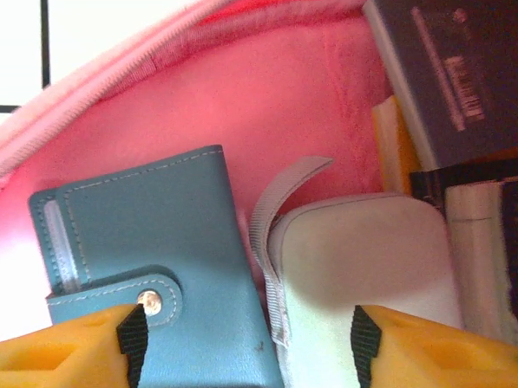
- Say whether the blue snap wallet near (169,264) appears up or down from the dark book near (450,45) in the image.
- Down
- is the claw on the left of the blue snap wallet near (169,264)? Return a boolean.
- False
- After the gripper moves 3cm in its pointing direction, are the fingertips short of the point level with the blue snap wallet near (169,264)? Return a boolean.
- True
